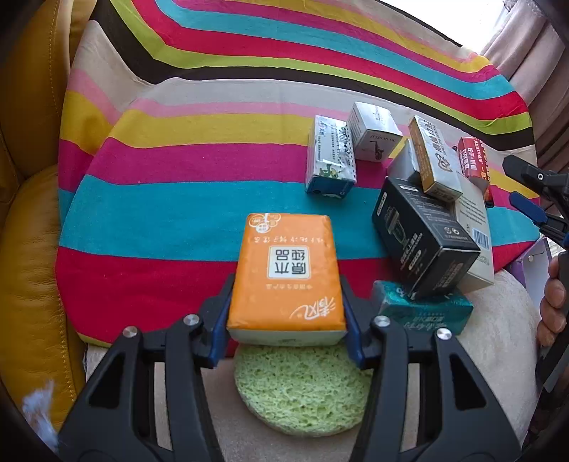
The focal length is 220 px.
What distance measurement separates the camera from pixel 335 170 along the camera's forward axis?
15.6 cm

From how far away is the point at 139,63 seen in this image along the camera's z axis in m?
0.180

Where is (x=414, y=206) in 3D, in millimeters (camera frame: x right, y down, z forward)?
(78, -10, 117)

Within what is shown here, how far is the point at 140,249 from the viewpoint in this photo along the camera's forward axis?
13.2cm

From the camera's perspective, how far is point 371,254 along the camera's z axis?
0.158m

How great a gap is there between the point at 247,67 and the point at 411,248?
0.305 metres

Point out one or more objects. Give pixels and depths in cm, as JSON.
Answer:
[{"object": "gold-edged box", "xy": [432, 160], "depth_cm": 13.0}, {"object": "green round sponge", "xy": [302, 387], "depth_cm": 7.5}, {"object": "white box", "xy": [373, 132], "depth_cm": 16.3}, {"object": "blue-white box", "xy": [331, 160], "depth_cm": 16.0}, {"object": "teal tissue pack", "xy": [423, 308], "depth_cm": 10.4}, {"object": "striped cloth", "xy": [178, 198], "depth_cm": 15.4}]

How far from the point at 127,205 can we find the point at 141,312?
8.6cm

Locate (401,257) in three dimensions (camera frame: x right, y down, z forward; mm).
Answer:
(71, 22, 121)

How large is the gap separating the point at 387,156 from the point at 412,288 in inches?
5.38

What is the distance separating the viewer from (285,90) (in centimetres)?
23.5

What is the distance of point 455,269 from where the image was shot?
9.4 cm

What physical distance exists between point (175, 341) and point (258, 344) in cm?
4.1

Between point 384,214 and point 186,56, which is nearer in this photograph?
point 384,214

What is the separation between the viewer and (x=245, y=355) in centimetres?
9.0

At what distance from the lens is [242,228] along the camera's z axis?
0.153 m

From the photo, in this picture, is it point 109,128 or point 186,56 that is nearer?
point 109,128

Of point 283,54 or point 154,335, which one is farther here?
point 283,54
